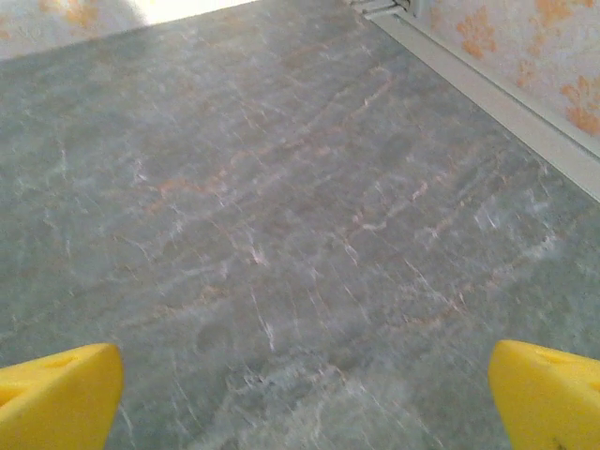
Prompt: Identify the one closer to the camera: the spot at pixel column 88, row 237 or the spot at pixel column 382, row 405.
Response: The spot at pixel column 382, row 405.

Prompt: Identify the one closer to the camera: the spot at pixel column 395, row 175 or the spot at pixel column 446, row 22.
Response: The spot at pixel column 395, row 175.

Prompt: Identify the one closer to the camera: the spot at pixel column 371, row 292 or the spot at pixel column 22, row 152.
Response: The spot at pixel column 371, row 292.

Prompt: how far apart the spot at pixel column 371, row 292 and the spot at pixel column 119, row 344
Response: 11.3 cm.

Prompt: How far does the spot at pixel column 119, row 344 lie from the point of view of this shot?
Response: 15.9 cm.

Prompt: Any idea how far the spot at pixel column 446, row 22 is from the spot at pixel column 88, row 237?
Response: 40.0 cm.

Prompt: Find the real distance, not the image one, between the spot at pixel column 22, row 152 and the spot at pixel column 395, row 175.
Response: 25.8 cm.

